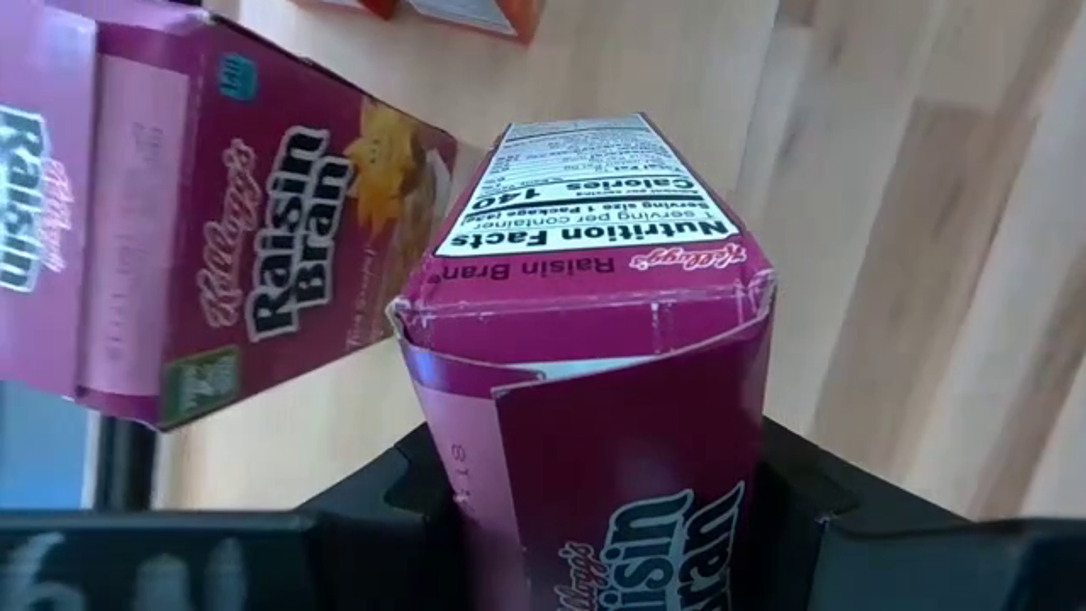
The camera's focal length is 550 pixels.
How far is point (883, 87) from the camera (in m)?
0.212
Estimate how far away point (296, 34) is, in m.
0.206
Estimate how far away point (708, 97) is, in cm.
18.3
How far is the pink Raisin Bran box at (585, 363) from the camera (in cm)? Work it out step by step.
True size ≈ 3.7 cm
Opposite edges: (408, 363), (766, 363)
Size in the image = 766 - 408 = 358 px
Distance = focal length × true size / size in the image = 550 × 3.7 / 358 = 5.7 cm
